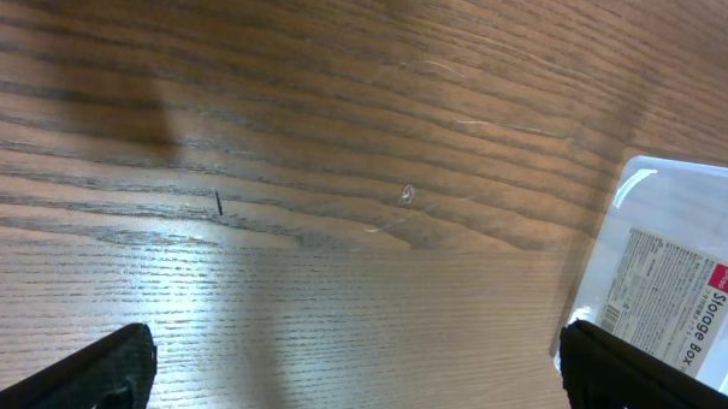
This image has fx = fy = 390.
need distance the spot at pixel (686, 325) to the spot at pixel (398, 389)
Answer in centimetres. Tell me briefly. About 15.9 cm.
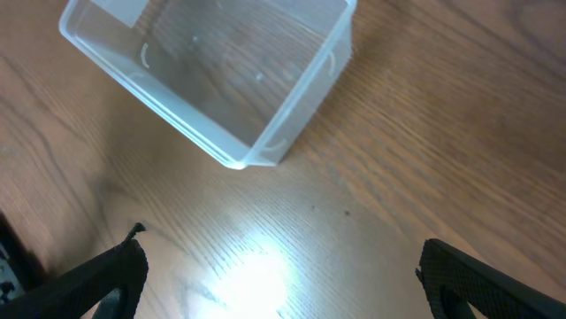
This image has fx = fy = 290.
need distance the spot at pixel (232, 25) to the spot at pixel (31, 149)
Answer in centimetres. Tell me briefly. About 40.7 cm.
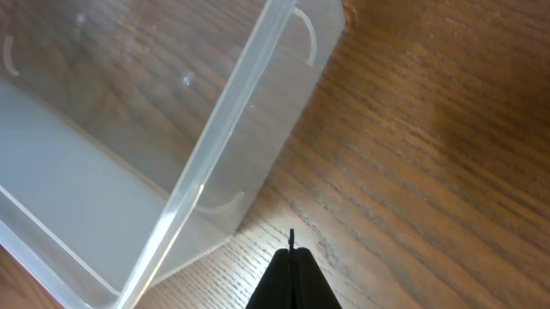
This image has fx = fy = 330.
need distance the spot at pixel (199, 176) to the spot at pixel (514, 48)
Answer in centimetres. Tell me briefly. About 16.7 cm.
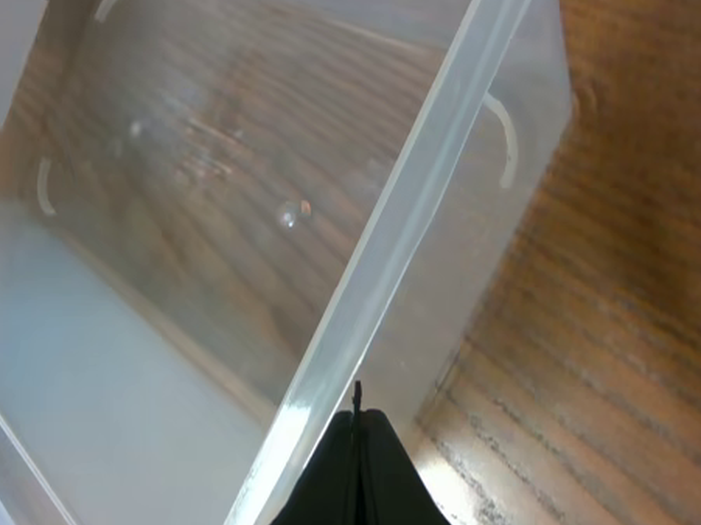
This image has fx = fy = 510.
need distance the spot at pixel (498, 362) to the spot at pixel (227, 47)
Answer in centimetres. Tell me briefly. About 19.4 cm.
